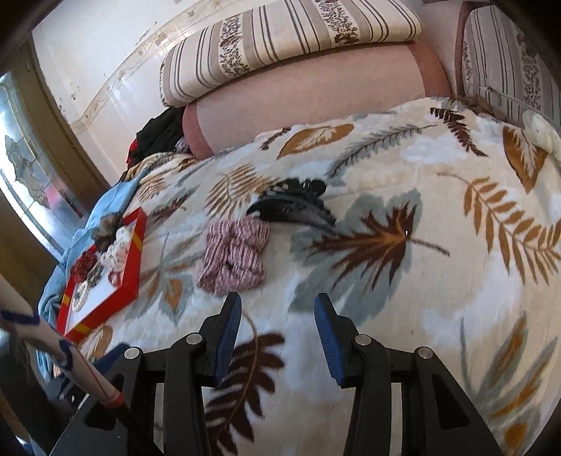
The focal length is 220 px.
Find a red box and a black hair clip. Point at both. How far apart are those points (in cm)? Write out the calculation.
Red box: at (127, 292), depth ≈ 23.4 cm
Black hair clip: at (293, 201), depth ≈ 21.9 cm
Offset in the image plane ≈ 24.3 cm
Depth offset = 23.4 − 21.9 = 1.5 cm
Straight-line distance = √(offset in the image plane² + depth offset²) = √(24.3² + 1.5²) = 24.3 cm
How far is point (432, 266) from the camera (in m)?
0.14
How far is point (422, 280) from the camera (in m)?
0.14
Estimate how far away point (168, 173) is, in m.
0.57
